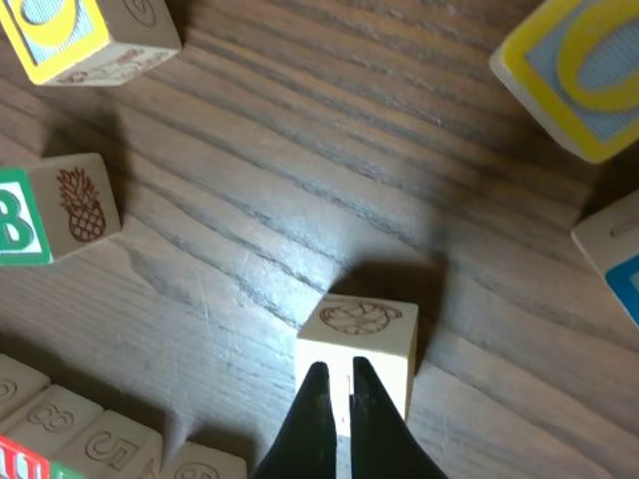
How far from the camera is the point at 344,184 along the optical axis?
129 millimetres

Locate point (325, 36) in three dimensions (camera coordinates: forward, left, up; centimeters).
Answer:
(11.7, -0.2, 5.5)

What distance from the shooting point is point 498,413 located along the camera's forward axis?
0.451 feet

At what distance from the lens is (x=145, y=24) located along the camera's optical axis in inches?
4.57

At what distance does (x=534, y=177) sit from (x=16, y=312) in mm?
214

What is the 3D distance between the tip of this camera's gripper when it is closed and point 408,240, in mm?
54

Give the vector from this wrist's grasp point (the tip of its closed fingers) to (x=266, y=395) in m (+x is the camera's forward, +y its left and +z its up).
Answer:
(0.070, 0.022, -0.025)

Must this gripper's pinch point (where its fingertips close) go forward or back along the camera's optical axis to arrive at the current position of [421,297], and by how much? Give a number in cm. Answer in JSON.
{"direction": "forward", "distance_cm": 3.8}

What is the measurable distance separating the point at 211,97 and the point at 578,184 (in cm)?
10.7

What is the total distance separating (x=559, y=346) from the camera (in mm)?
125

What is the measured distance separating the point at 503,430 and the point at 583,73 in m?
0.112

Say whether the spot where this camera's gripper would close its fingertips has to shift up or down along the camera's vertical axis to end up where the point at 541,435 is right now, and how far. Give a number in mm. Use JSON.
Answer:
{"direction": "down", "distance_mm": 28}

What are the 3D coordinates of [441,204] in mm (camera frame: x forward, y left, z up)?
(122, -35, 10)

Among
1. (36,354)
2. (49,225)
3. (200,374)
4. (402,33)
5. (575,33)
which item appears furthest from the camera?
(36,354)

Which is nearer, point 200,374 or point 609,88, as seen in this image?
point 609,88

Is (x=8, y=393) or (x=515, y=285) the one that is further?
(x=8, y=393)

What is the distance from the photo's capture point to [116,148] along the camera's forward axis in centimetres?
14.9

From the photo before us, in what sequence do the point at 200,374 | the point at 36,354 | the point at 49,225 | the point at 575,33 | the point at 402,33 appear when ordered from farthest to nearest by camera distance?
1. the point at 36,354
2. the point at 200,374
3. the point at 49,225
4. the point at 402,33
5. the point at 575,33

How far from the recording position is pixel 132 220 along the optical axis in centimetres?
15.7

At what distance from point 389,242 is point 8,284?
6.62 inches

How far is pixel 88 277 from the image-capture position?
17.3cm

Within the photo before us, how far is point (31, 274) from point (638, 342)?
22.1 cm

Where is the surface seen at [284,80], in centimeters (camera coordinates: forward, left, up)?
(12.4, 1.0, 4.6)

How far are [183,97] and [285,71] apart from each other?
36 mm

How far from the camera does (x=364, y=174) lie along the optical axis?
4.97 inches

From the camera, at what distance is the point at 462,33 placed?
0.107m
